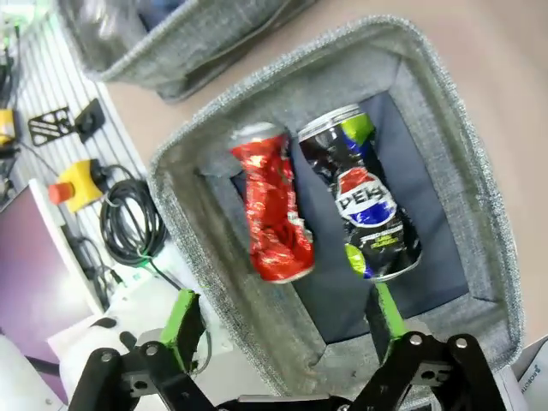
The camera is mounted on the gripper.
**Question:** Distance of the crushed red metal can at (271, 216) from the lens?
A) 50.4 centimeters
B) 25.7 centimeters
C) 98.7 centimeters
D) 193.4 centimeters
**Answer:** B)

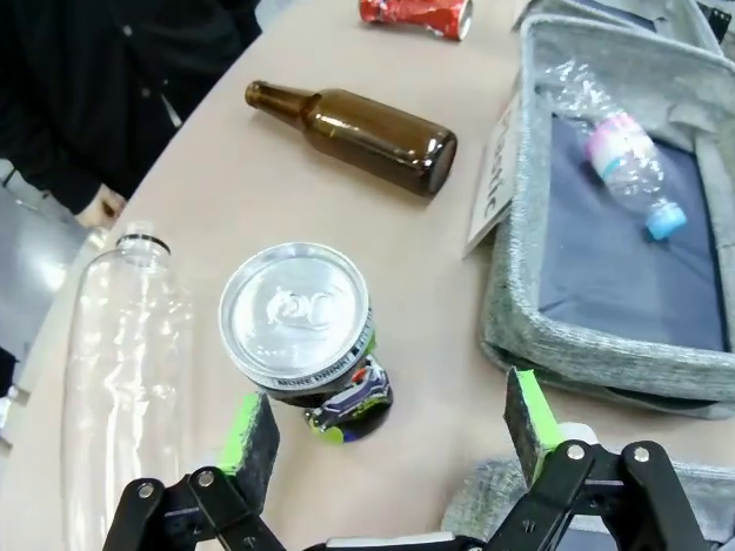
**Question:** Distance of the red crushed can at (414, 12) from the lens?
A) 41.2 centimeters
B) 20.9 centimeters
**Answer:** A)

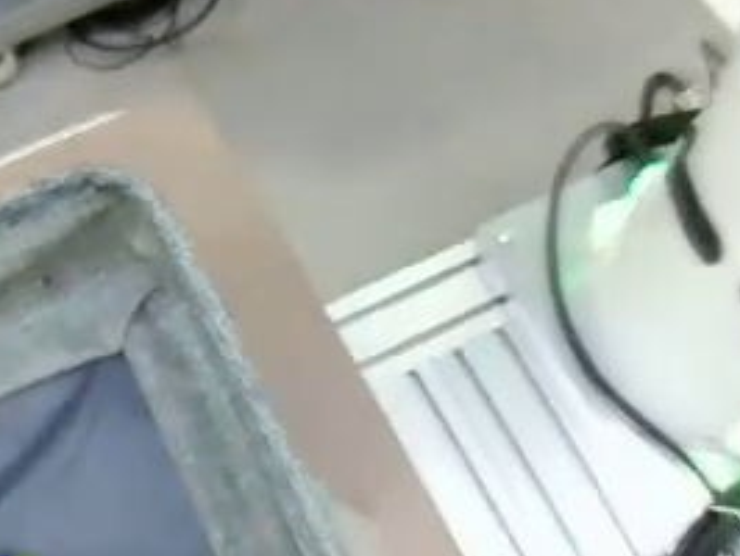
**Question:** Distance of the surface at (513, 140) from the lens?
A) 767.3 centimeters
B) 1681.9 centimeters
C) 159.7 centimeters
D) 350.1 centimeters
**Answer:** C)

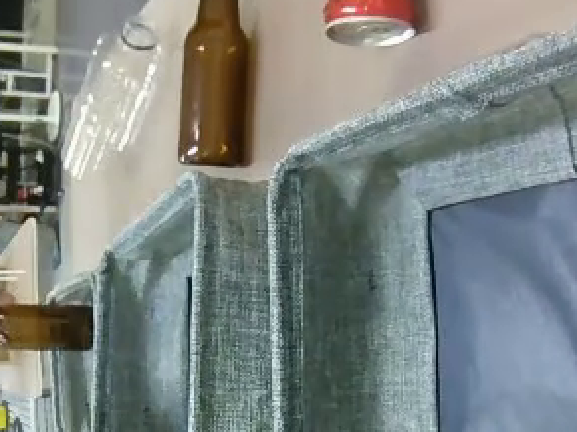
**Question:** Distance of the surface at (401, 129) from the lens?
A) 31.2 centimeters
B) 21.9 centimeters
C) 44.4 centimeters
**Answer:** A)

